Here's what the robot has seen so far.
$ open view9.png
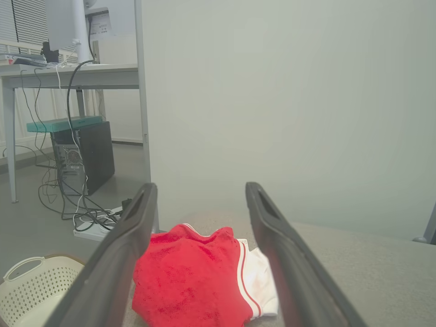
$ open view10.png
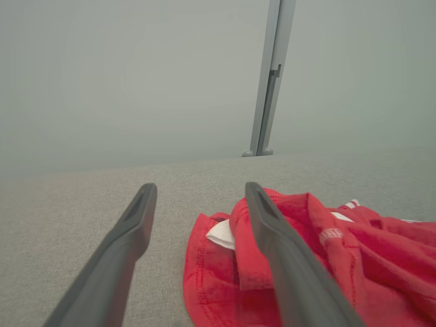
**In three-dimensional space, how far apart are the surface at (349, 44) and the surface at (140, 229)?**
83.2 cm

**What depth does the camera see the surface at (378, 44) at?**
71.0 cm

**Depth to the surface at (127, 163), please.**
66.4 cm

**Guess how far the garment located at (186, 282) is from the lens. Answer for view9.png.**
27.9 cm

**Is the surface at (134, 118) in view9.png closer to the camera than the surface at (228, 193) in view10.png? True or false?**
False

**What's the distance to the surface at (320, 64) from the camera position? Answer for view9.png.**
68.2 cm

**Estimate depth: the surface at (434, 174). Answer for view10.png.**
40.9 cm

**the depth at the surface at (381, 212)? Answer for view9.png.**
73.1 cm

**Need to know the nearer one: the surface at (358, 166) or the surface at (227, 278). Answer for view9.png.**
The surface at (227, 278)

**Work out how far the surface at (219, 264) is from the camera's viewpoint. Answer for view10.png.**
18.9 cm

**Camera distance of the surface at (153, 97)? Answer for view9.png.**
83.6 cm

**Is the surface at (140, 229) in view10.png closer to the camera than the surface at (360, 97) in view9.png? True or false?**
True

